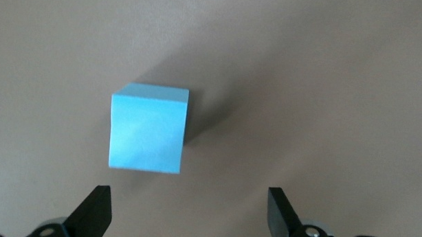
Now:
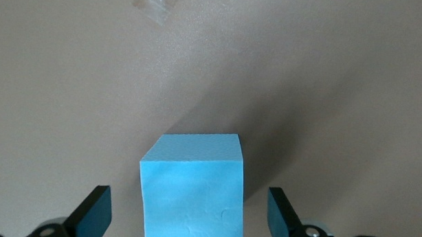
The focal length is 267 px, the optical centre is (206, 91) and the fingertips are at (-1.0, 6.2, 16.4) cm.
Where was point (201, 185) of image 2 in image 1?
[155, 117]
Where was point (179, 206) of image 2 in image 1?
[137, 131]
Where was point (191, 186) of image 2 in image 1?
[148, 117]
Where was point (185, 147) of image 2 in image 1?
[146, 91]
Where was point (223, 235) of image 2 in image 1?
[166, 155]
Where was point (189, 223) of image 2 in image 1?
[143, 144]
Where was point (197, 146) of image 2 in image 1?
[156, 92]
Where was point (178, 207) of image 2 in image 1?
[136, 131]
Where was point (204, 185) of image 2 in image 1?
[158, 117]
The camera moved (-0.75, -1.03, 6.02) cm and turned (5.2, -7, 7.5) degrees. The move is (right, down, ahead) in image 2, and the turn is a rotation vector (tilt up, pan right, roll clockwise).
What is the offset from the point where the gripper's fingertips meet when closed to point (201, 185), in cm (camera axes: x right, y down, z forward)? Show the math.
In image 1: (155, 117)
Lens distortion: small
With the camera's turn undone = (155, 117) rotated by (-5.2, 7, -7.5) degrees = (193, 145)
Disparity in y = 145 - 185 = -40 px
Pixels from centre = 145 - 91 = 54 px
Depth = (focal length * move down - pixels from centre * move ahead) / disparity = (267 * (-1.03) - 54 * 6.02) / (-40) = (-275.01 - 325.08) / (-40) = -600.09 / (-40) = 15.0 cm
Right of the camera = (x - centre x) * depth / focal length = (201 - 206) * 15.0 / 267 = -0.3 cm
Down from the camera = (y - centre y) * depth / focal length = (185 - 91) * 15.0 / 267 = 5.3 cm
Offset = (right, down, depth) - fingertips = (-0.3, 5.3, 15.0) - (-1.0, 6.2, 16.4) = (0.7, -0.9, -1.4) cm
Between the fingers? maybe
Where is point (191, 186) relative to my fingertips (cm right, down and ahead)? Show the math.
In image 1: (148, 117)
Lens distortion: small
With the camera's turn undone = (148, 117) rotated by (-5.2, 7, -7.5) degrees = (186, 146)
Disparity in y = 146 - 186 = -40 px
Pixels from centre = 146 - 91 = 55 px
Depth = (focal length * move down - pixels from centre * move ahead) / disparity = (267 * (-1.03) - 55 * 6.02) / (-40) = (-275.01 - 331.1) / (-40) = -606.11 / (-40) = 15.2 cm
Right of the camera = (x - centre x) * depth / focal length = (191 - 206) * 15.2 / 267 = -0.9 cm
Down from the camera = (y - centre y) * depth / focal length = (186 - 91) * 15.2 / 267 = 5.4 cm
Offset = (right, down, depth) - fingertips = (-0.9, 5.4, 15.2) - (-1.0, 6.2, 16.4) = (0.1, -0.8, -1.2) cm
Between the fingers? yes
